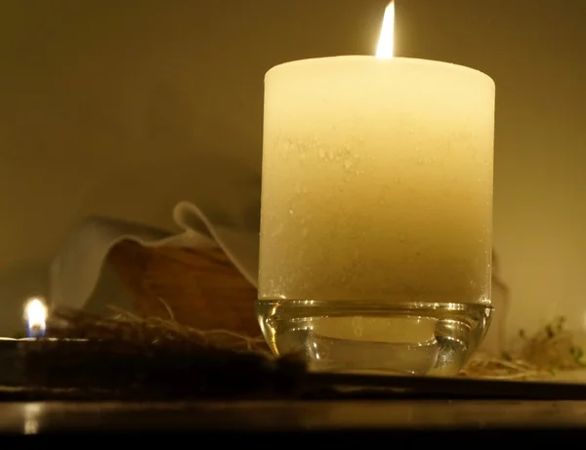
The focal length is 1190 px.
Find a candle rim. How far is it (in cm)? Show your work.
Location: (378, 61)
Endpoints: (267, 70), (493, 80)
Apparent span = √((493 - 267)² + (80 - 70)²) = 226 px
Real span ≈ 7.2 cm
Distance = focal length · real span / apparent span = 1190 · 7.2 / 226 = 37.9 cm
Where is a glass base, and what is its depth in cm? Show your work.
Location: (375, 335)
Endpoints: (262, 329), (481, 339)
Apparent span = √((481 - 262)² + (339 - 329)²) = 219 px
Real span ≈ 6.8 cm
Distance = focal length · real span / apparent span = 1190 · 6.8 / 219 = 36.9 cm
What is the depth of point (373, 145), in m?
0.372
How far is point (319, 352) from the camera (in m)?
0.371
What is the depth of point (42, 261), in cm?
51.7
